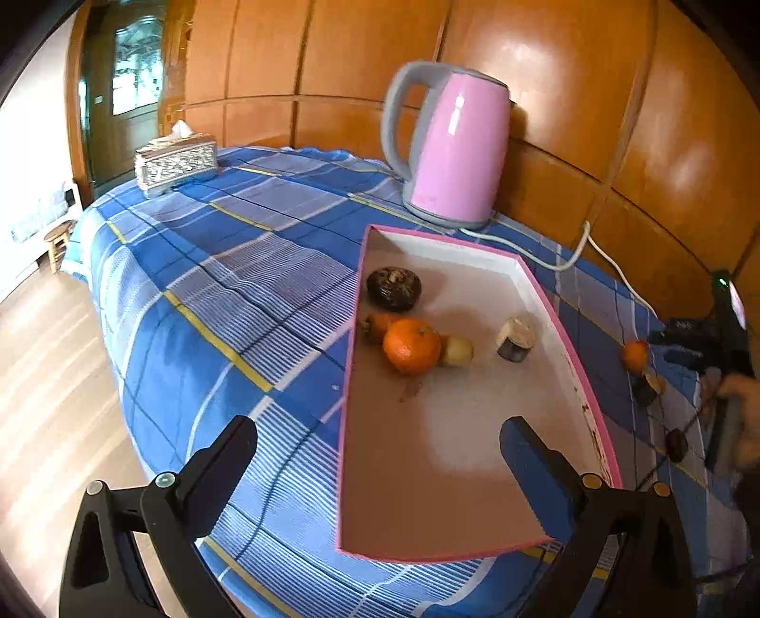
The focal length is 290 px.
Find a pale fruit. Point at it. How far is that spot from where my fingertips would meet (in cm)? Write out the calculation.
Where the fingertips would meet: pixel (377, 407), depth ≈ 13.1 cm
Pale fruit: pixel (457, 351), depth ≈ 19.8 cm
Ahead = object depth - fingertip depth = 19.8 - 13.1 = 6.7 cm
Right of the fingertips ≈ 5.6 cm
Down from the fingertips ≈ -2.1 cm
Straight-line distance = √(ahead² + right² + down²) = √(6.7² + 5.6² + (-2.1)²) = 9.0 cm
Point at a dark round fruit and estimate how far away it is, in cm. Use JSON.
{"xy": [393, 288], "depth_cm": 23.4}
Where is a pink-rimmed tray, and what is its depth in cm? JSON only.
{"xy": [475, 499], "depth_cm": 14.5}
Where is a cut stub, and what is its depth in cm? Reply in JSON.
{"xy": [516, 339], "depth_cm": 21.5}
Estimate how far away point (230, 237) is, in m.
0.306
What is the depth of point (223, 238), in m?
0.304
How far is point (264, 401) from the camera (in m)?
0.173
